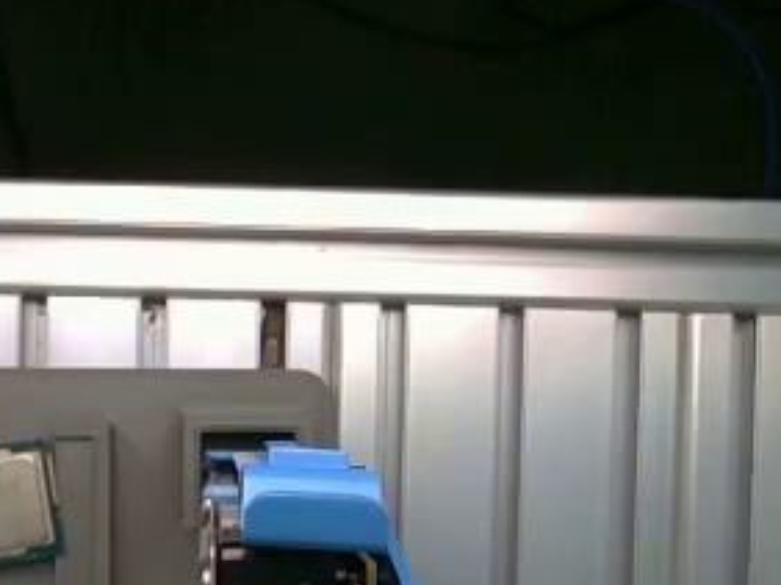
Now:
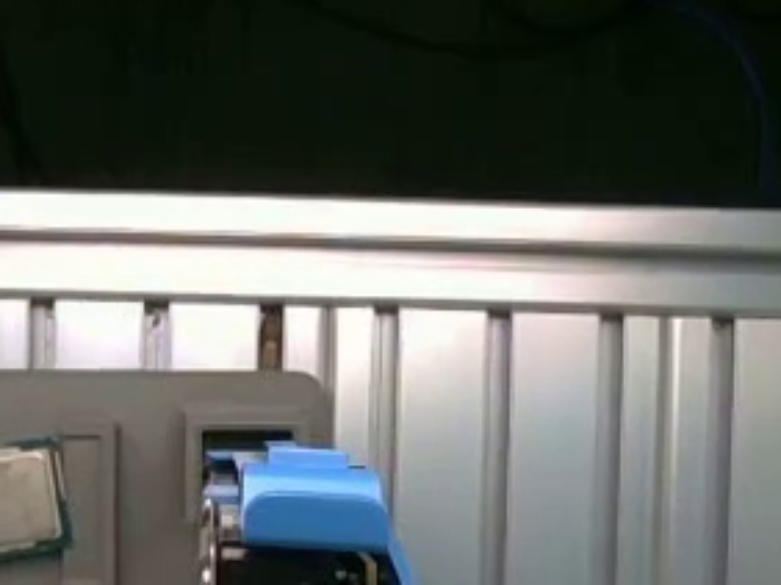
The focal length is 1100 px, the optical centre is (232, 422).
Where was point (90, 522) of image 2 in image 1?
[83, 527]
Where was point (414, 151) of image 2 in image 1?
[416, 147]
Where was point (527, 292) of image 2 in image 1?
[540, 287]
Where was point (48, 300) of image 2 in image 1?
[40, 296]
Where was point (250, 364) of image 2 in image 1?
[251, 362]
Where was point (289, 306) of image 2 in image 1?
[291, 302]
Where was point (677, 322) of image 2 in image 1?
[696, 319]
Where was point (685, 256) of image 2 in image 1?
[702, 250]
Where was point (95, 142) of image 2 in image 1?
[93, 139]
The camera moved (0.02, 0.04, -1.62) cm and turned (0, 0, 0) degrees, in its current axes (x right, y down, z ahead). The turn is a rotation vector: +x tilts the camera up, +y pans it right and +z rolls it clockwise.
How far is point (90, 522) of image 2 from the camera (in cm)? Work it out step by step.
Same point in image 1: (83, 527)
Lens distortion: small
With the camera's turn undone = (83, 527) rotated by (0, 0, 0) degrees = (83, 527)
Disparity in x = 83 − 90 = -7 px, too small to triangulate
Depth ≈ 36.4 cm
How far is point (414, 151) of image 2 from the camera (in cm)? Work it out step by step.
Same point in image 1: (416, 147)
Lens distortion: small
With the camera's turn undone = (416, 147) rotated by (0, 0, 0) degrees = (416, 147)
Disparity in y = 147 − 151 = -4 px, too small to triangulate
Depth ≈ 120.3 cm
